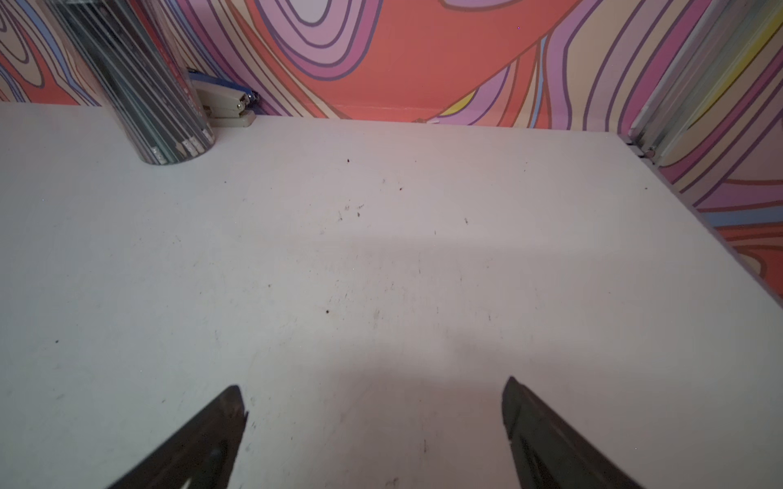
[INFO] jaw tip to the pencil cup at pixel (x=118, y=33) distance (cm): 34
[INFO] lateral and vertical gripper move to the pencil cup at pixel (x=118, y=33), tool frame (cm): 22 left, 13 up
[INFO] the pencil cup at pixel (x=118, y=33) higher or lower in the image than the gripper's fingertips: higher
